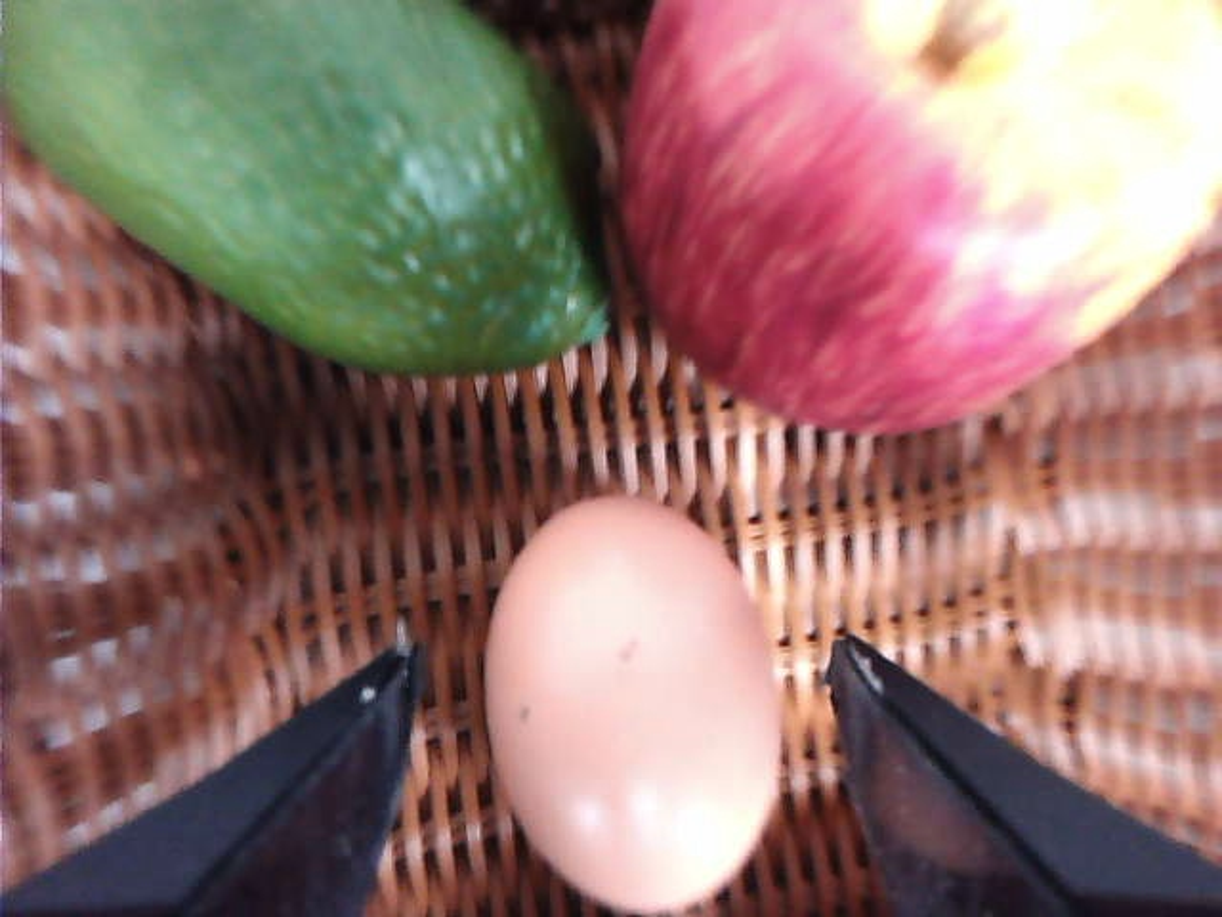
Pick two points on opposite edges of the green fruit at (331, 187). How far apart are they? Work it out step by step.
Real size ≈ 6.2 cm
Edges: (73, 187), (592, 187)
Size in the image = 592 − 73 = 519 px
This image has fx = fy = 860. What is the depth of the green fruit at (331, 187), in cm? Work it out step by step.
Depth = focal length × real size ÷ size in the image = 860 × 6.2 ÷ 519 = 10.3 cm
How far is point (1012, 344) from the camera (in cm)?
9.4
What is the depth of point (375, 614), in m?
0.151
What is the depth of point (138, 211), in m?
0.101
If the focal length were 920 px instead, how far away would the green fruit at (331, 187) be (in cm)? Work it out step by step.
Depth = focal length × real size ÷ size in the image = 920 × 6.2 ÷ 519 = 11.0 cm
